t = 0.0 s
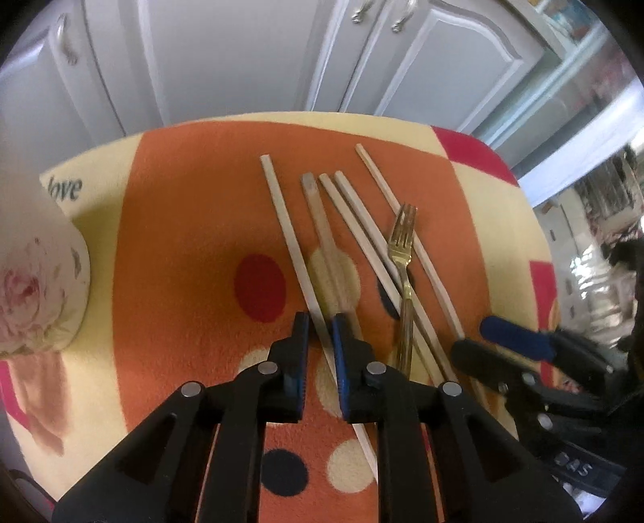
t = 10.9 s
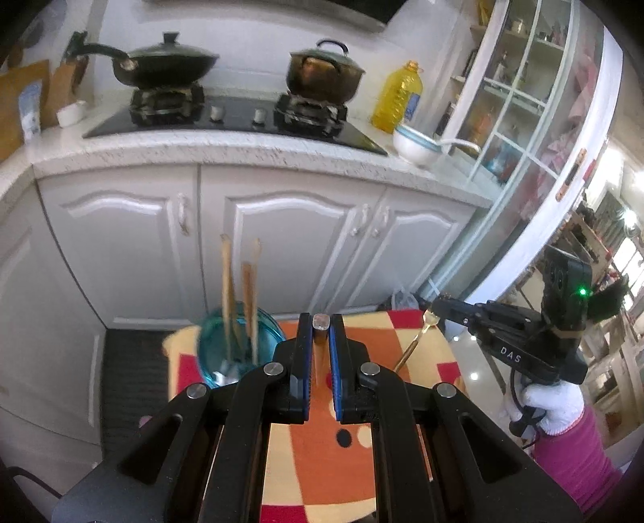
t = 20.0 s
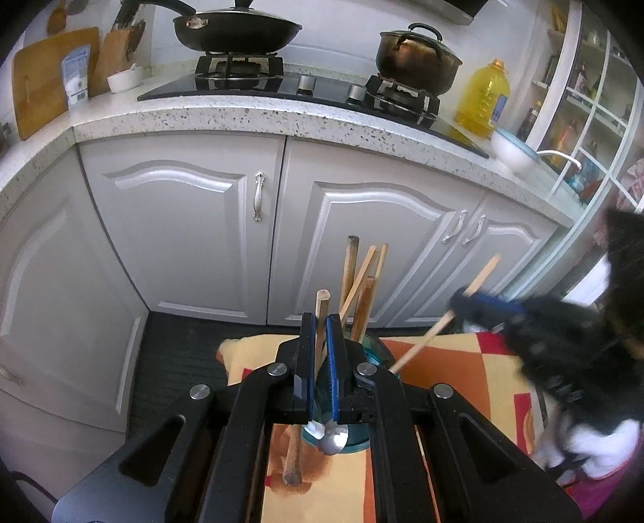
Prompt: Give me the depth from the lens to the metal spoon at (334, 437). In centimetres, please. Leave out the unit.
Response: 16

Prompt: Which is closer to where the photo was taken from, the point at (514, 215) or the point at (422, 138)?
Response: point at (422, 138)

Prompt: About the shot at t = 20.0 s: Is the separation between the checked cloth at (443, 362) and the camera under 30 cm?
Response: no

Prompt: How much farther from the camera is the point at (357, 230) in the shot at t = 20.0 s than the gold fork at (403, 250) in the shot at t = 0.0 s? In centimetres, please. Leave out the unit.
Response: 38

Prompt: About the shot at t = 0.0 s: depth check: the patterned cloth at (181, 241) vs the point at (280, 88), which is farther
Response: point at (280, 88)

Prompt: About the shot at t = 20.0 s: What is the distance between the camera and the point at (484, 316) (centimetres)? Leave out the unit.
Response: 12

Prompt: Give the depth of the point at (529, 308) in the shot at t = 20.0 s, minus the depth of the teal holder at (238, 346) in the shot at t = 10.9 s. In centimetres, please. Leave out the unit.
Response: -23

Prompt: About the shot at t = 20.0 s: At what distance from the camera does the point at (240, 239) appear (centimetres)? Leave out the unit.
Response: 52

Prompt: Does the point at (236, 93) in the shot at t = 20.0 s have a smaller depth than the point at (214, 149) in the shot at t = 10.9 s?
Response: yes

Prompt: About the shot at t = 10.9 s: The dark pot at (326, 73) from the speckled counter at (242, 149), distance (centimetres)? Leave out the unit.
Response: 35

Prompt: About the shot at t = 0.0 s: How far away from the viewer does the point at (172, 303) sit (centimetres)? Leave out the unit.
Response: 11

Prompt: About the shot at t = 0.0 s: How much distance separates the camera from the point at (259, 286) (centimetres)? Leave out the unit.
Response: 13

